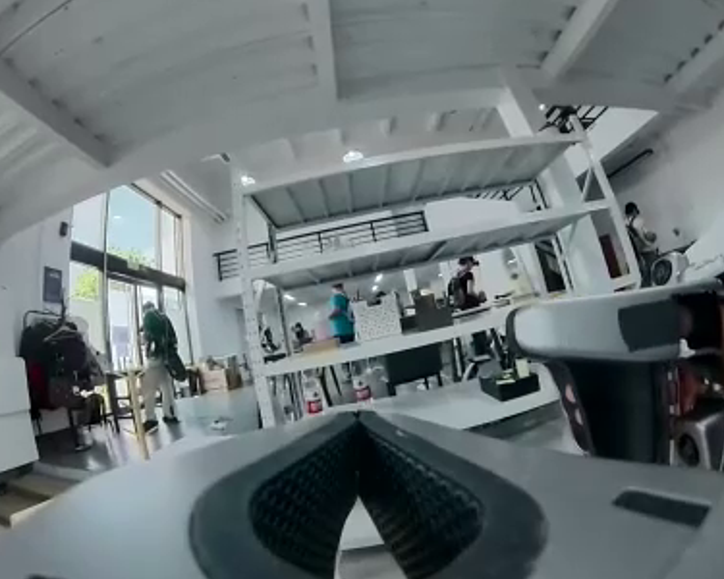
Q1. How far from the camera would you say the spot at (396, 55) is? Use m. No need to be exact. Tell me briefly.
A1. 1.8 meters from the camera.

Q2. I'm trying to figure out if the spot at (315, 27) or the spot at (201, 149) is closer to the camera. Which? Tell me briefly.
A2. The spot at (315, 27), by the look of it.

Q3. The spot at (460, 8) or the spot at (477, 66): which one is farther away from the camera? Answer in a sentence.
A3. The spot at (477, 66), it's more distant.

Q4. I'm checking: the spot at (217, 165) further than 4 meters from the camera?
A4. yes

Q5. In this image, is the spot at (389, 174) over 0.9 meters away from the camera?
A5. yes

